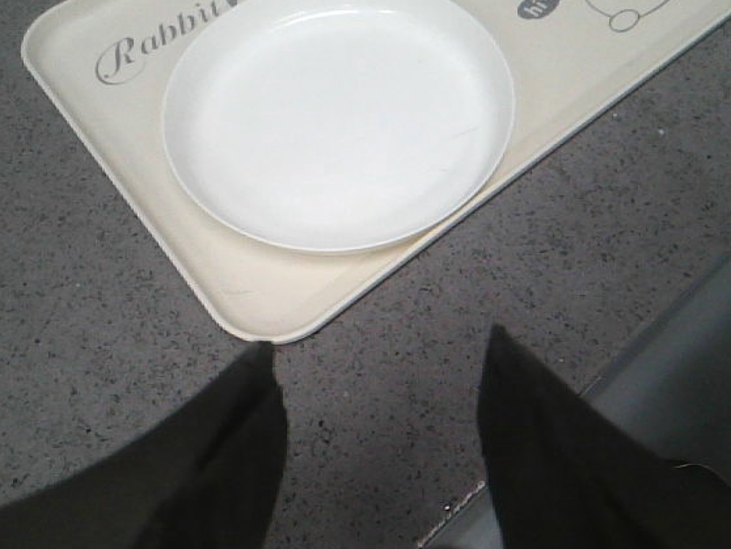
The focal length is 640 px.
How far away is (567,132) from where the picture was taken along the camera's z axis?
0.334 m

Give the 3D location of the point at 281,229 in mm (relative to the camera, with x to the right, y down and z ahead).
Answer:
(-42, -22, 320)

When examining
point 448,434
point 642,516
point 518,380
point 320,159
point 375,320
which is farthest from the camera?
point 320,159

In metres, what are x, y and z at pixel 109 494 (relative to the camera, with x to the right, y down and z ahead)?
(-0.027, 0.024, 0.072)

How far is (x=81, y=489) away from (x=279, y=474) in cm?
4.6

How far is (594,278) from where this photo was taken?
0.992 feet

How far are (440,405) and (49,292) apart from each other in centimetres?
19.4

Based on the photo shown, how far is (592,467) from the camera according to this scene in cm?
7.8

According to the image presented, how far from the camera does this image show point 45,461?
28.2cm

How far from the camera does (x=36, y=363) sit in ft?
0.991

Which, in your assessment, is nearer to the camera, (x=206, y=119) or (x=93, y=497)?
(x=93, y=497)

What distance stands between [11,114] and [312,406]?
0.807 ft

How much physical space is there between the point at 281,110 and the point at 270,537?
21.6 cm

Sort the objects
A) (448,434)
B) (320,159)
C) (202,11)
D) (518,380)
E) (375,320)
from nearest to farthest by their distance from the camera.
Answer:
(518,380) → (448,434) → (375,320) → (320,159) → (202,11)

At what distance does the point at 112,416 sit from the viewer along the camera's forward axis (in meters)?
0.289

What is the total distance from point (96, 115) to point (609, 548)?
35.9 centimetres

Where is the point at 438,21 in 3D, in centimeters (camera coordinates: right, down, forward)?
(4.3, -14.8, 36.9)

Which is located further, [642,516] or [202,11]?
[202,11]

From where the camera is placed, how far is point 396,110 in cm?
35.0

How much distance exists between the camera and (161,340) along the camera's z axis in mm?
303

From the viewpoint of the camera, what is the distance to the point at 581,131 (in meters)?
0.339

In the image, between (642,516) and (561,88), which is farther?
(561,88)
